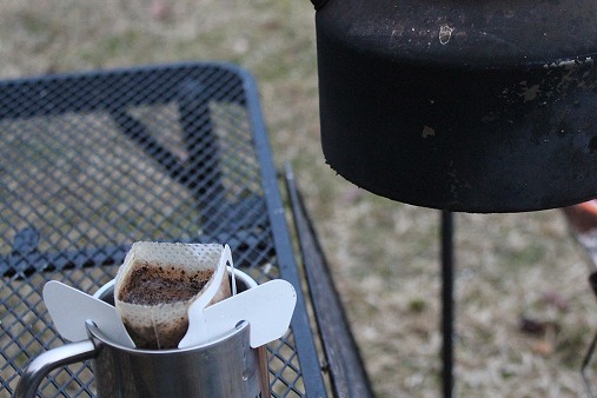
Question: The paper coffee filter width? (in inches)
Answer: 2.3 inches wide.

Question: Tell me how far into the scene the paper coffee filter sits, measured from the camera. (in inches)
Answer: Depth: 22.8 inches.

